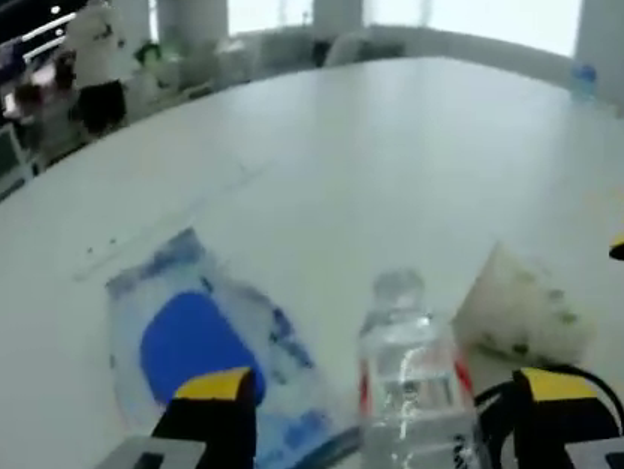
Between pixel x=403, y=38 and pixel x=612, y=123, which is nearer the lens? pixel x=612, y=123
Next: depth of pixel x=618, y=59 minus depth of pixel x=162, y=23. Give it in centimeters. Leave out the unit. -293.2
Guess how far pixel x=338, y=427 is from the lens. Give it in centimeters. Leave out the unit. 15.3
